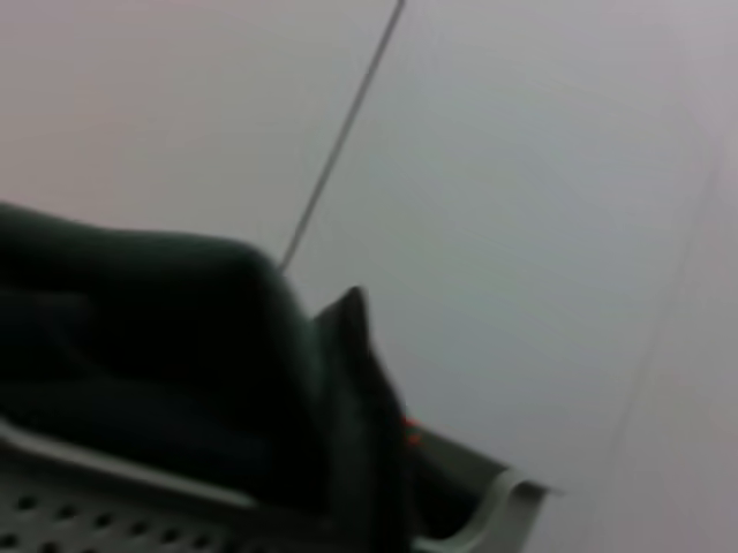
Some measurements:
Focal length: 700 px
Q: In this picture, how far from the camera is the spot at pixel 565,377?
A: 55.3 cm
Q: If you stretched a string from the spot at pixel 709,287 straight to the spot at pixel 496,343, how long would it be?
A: 25.0 cm
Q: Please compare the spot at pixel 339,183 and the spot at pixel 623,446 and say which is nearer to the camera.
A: The spot at pixel 339,183
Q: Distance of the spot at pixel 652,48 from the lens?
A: 58.1 cm
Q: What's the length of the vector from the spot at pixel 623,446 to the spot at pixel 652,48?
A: 33.0 cm
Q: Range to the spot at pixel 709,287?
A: 63.6 cm
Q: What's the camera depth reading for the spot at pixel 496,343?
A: 51.2 cm
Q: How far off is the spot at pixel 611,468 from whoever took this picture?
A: 58.6 cm
